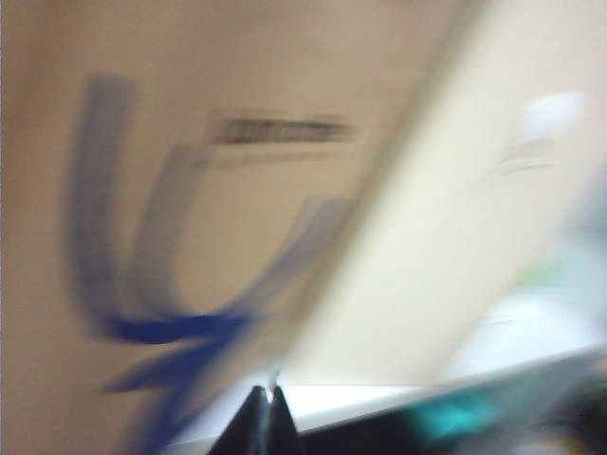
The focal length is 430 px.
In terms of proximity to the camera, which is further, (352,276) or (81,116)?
(352,276)

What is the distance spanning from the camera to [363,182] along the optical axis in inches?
11.25

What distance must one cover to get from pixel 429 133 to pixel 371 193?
0.181 ft

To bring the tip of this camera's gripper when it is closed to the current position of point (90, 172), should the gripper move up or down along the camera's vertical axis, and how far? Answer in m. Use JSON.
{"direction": "up", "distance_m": 0.059}

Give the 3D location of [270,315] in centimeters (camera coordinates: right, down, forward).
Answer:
(-2.8, 5.8, 29.0)

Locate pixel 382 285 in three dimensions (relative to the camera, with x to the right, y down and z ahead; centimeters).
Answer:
(5.7, 4.6, 34.7)

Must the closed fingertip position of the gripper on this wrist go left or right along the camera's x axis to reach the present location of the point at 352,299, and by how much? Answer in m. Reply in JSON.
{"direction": "right", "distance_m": 0.042}

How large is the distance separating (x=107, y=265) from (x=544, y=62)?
11.55 inches

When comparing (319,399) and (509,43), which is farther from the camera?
(319,399)

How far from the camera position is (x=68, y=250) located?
175 millimetres

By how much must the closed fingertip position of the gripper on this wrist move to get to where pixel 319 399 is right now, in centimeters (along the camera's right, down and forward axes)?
(1.6, 11.0, 27.9)

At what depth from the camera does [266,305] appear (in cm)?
27.8

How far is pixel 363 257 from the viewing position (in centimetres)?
32.1

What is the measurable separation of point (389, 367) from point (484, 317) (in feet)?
0.359

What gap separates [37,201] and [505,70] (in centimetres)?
27.2

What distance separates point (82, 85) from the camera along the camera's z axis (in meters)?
0.146

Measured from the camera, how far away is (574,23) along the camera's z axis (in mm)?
282

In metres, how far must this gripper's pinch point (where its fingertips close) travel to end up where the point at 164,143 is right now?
0.115

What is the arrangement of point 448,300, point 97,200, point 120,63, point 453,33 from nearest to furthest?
point 120,63
point 97,200
point 453,33
point 448,300

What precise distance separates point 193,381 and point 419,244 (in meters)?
0.191

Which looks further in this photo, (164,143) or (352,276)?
(352,276)

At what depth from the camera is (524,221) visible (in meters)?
0.372

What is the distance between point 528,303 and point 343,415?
1.863ft

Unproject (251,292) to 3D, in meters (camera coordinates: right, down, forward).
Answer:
(-0.036, 0.038, 0.259)

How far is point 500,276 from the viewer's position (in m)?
0.404

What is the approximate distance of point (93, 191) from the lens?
16.7 cm

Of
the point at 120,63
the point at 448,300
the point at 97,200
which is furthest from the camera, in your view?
the point at 448,300
